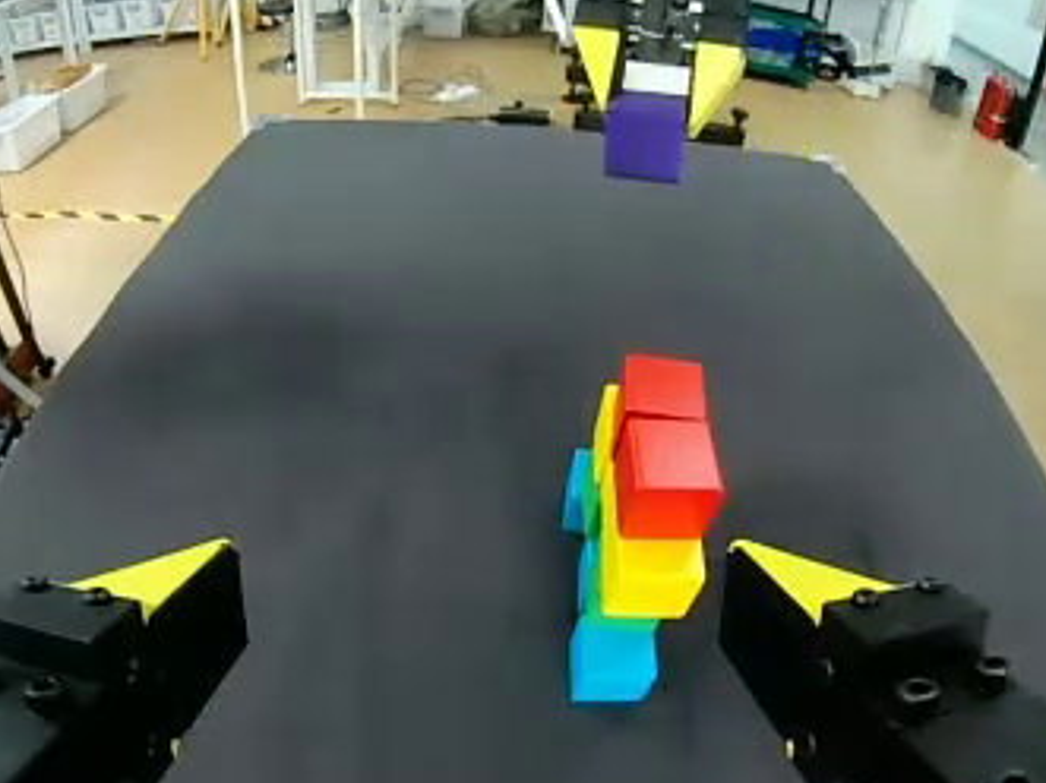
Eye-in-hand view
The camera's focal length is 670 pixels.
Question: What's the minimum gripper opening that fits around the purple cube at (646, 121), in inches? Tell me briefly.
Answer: roughly 1.2 inches

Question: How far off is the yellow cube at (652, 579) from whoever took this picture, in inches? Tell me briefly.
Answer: Roughly 8.2 inches.

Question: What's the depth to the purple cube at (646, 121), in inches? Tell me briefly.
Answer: 9.6 inches, roughly.

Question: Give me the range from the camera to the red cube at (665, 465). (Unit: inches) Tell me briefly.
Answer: Approximately 8.1 inches.

